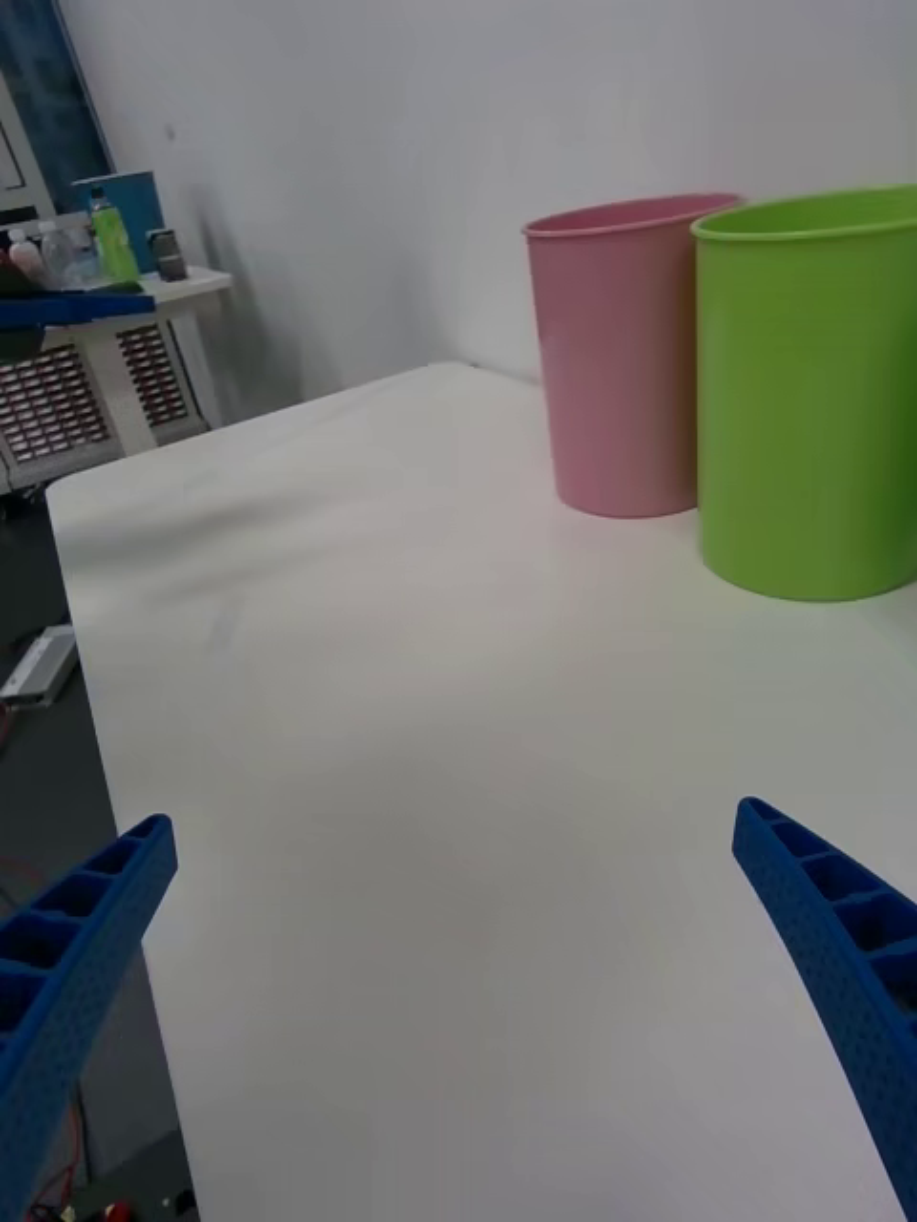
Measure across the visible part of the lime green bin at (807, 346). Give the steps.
Real size ~ 26.8 cm
Edges: (805, 197), (805, 598)
Apparent size = 598 - 197 = 401 px
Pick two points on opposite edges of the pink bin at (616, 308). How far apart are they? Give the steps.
Real size ~ 26.8 cm
Edges: (630, 201), (669, 511)
Apparent size = sqrt((669 - 630)**2 + (511 - 201)**2) = 312 px
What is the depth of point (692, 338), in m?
0.541
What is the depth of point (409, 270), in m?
1.168
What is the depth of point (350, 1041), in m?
0.289
